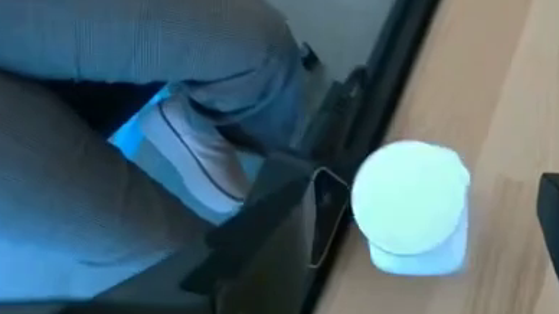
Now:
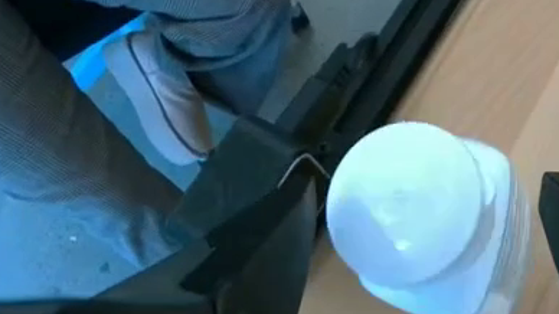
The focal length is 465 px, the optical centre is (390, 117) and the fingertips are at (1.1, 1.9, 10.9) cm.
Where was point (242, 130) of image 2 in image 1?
[271, 158]
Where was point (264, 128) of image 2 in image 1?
[288, 154]
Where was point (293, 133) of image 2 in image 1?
[310, 154]
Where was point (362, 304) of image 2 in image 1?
[386, 283]
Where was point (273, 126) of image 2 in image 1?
[294, 151]
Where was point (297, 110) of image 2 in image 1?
[310, 136]
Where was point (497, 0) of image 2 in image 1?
[455, 21]
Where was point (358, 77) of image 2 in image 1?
[354, 103]
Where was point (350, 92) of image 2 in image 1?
[351, 116]
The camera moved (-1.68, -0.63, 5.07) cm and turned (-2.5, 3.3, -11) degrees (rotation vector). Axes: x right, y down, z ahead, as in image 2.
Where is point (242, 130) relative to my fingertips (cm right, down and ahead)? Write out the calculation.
Match in image 1: (271, 158)
Lens distortion: small
Without the rotation = (271, 158) rotated by (2.5, -3.3, 11) degrees = (239, 112)
Parallax in y = 112 - 130 = -18 px
Pixels from centre = 112 - 117 = -5 px
Depth = (focal length * move down - pixels from centre * move ahead) / parallax = (465 * (-0.63) - (-5) * 5.07) / (-18) = (-292.95 - (-25.35)) / (-18) = -267.6 / (-18) = 14.9 cm
Right of the camera = (x - centre x) * depth / focal length = (242 - 390) * 14.9 / 465 = -4.7 cm
Down from the camera = (y - centre y) * depth / focal length = (130 - 117) * 14.9 / 465 = 0.4 cm
Offset = (right, down, depth) - fingertips = (-4.7, 0.4, 14.9) - (1.1, 1.9, 10.9) = (-5.8, -1.5, 4.0) cm
Between the fingers? no
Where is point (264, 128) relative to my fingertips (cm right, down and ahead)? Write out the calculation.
Match in image 1: (288, 154)
Lens distortion: small
Without the rotation = (288, 154) rotated by (2.5, -3.3, 11) degrees = (257, 111)
Parallax in y = 111 - 128 = -17 px
Pixels from centre = 111 - 117 = -6 px
Depth = (focal length * move down - pixels from centre * move ahead) / parallax = (465 * (-0.63) - (-6) * 5.07) / (-17) = (-292.95 - (-30.42)) / (-17) = -262.53 / (-17) = 15.4 cm
Right of the camera = (x - centre x) * depth / focal length = (264 - 390) * 15.4 / 465 = -4.2 cm
Down from the camera = (y - centre y) * depth / focal length = (128 - 117) * 15.4 / 465 = 0.4 cm
Offset = (right, down, depth) - fingertips = (-4.2, 0.4, 15.4) - (1.1, 1.9, 10.9) = (-5.3, -1.5, 4.5) cm
Between the fingers? no
